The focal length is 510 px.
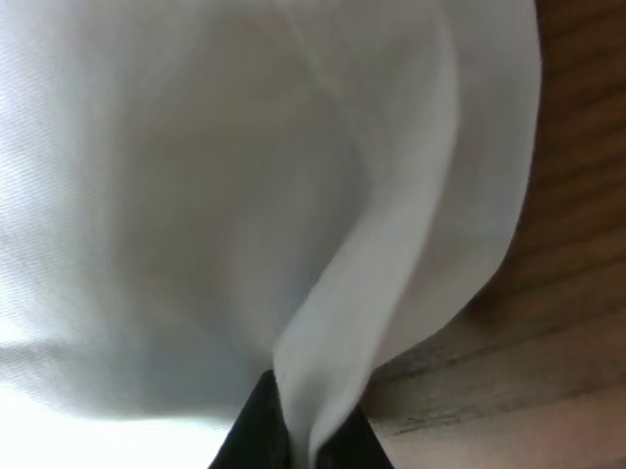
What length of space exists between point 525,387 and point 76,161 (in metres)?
0.092

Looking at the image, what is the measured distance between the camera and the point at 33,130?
87 mm

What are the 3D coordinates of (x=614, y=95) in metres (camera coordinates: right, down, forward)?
(0.049, -0.023, 0.083)

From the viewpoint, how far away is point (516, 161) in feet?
0.284

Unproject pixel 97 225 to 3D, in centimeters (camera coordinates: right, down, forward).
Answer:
(-3.9, -0.2, 9.1)

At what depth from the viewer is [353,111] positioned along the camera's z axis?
0.086m

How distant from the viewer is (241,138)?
3.45 inches

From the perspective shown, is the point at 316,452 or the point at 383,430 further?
the point at 383,430

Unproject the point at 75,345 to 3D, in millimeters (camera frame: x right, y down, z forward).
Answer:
(-46, 21, 98)

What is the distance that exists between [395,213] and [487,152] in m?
0.018

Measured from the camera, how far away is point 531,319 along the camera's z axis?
0.308 ft

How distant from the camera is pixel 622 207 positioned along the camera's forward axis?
8.8cm

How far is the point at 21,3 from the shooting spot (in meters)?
0.081

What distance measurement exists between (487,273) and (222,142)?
0.171ft

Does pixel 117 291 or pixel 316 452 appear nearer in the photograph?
pixel 316 452

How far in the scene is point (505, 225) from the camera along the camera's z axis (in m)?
0.090

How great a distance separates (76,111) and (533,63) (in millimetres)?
76

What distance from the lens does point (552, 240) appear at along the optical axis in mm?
90

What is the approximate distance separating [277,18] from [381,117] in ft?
0.077

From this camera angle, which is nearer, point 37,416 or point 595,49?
point 595,49
